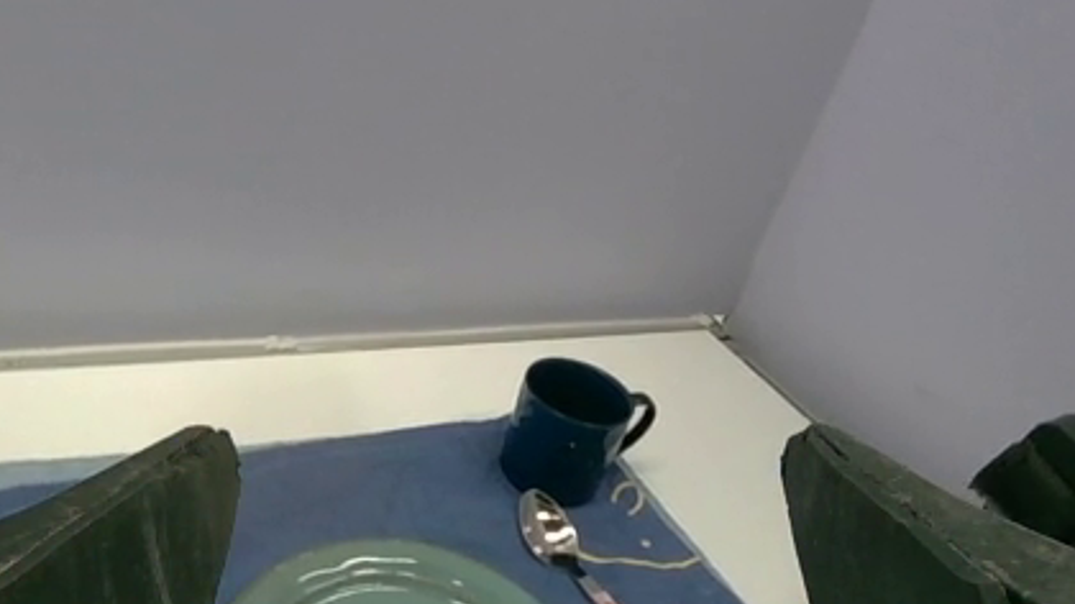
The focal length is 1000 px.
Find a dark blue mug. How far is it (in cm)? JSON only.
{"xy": [579, 418], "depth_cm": 80.8}
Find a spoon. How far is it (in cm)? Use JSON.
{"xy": [546, 525], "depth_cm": 72.4}
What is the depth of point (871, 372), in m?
1.034
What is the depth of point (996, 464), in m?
0.559
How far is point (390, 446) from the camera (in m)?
0.762
